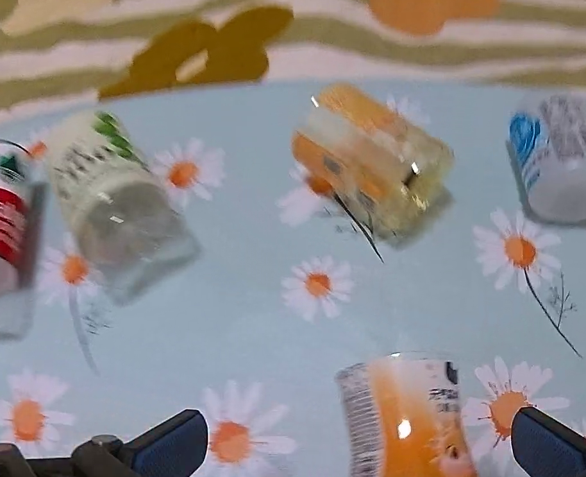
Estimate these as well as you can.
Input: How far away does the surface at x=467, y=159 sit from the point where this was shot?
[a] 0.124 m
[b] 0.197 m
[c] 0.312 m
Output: [c]
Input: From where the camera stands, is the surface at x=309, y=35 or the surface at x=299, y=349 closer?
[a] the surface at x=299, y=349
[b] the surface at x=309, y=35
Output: [a]
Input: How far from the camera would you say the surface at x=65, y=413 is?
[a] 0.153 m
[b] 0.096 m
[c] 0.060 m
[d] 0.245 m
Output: [d]
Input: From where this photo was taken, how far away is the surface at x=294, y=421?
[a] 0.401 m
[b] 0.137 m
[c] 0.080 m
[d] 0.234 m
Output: [d]
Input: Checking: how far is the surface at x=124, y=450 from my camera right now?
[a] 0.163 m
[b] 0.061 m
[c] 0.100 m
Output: [c]
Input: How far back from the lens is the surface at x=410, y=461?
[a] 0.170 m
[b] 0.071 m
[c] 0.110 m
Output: [a]
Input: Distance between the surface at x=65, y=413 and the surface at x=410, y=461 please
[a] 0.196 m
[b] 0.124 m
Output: [a]
